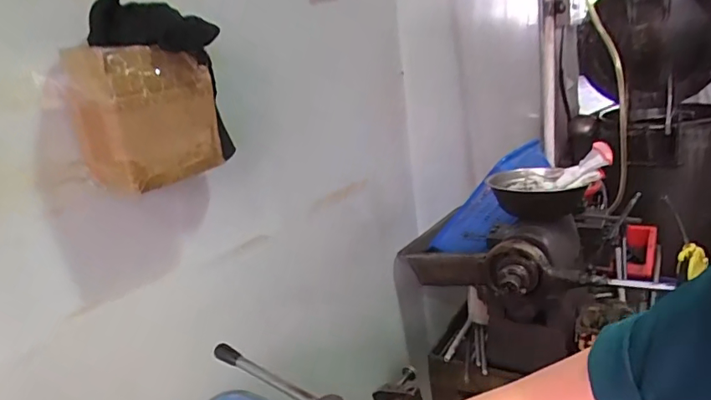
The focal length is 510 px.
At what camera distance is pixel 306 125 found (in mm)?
1812

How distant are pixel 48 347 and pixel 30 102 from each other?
0.33 metres

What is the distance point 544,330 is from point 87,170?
2.487 ft

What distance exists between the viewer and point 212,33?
2.121 ft

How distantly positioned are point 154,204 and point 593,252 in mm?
833

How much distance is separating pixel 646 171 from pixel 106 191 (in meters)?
1.71

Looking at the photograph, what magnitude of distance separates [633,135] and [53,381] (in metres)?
1.70

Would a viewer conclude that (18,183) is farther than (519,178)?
No

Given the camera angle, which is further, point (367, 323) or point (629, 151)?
point (629, 151)

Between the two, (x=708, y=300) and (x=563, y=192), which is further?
(x=563, y=192)

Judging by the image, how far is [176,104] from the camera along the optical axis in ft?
2.16

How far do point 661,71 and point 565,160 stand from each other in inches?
18.93

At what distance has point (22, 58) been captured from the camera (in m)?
0.61

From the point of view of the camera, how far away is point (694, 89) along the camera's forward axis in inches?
65.26

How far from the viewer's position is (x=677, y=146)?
1737 millimetres

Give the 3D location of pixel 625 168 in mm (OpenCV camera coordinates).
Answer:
(886, -103, 1660)

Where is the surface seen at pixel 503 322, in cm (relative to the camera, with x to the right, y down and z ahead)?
(25.8, 21.4, 88.1)

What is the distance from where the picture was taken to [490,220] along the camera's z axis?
121.6cm

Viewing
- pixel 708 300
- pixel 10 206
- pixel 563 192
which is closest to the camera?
pixel 708 300

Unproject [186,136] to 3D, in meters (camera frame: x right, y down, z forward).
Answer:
(-0.227, -0.085, 0.678)

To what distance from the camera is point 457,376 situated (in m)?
0.93

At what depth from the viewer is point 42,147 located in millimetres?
644

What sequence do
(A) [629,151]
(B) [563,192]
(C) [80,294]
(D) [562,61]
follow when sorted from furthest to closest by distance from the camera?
(D) [562,61] > (A) [629,151] > (B) [563,192] > (C) [80,294]
